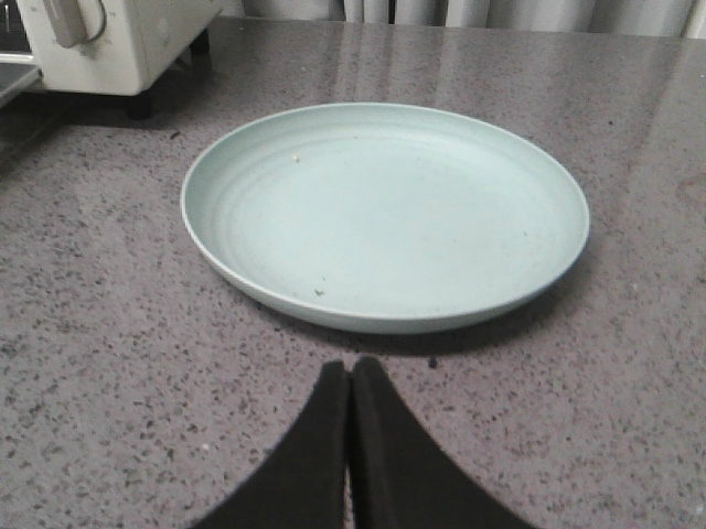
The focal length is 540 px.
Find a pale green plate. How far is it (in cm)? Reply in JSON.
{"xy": [368, 217], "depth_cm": 29.4}
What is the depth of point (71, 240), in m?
0.273
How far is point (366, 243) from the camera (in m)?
0.276
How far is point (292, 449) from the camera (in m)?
0.079
